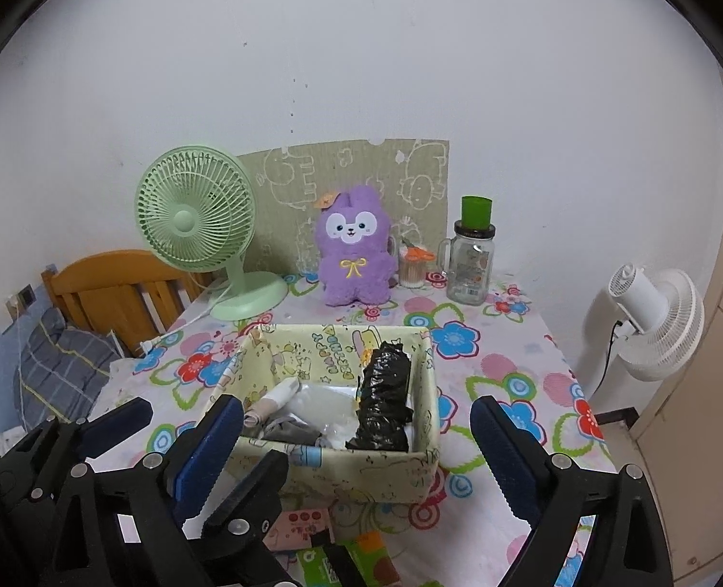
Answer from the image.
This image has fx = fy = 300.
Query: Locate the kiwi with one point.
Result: The camera can't see the kiwi from here.
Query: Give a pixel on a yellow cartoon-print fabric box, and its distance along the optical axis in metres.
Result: (x=373, y=477), 0.19 m
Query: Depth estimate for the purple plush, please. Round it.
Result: ~0.51 m
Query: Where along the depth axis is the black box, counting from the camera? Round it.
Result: I don't see a black box.
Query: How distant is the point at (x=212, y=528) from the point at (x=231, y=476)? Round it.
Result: ~0.24 m
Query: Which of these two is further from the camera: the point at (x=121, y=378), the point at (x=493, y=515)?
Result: the point at (x=121, y=378)
